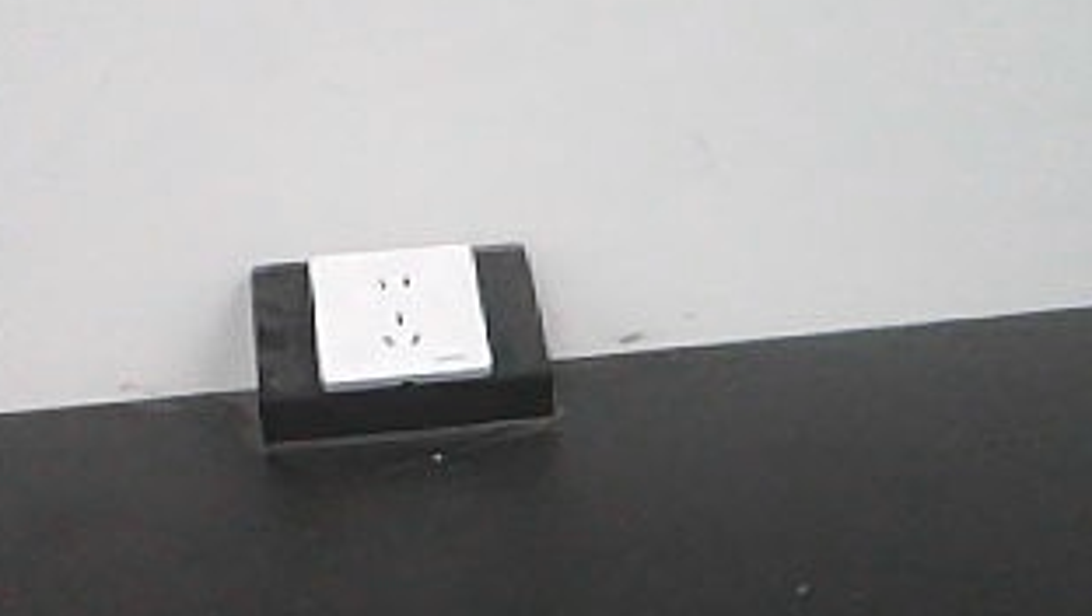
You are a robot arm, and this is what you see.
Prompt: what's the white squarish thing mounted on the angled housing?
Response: A power socket

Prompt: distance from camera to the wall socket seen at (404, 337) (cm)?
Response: approximately 84.6 cm

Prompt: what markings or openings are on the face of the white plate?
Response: Five small dark slots

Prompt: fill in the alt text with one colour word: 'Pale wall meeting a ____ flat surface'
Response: Black

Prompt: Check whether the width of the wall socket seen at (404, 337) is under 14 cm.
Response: yes

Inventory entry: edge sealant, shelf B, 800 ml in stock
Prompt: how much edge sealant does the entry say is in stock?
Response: The entry lists 800 ml of edge sealant in stock.

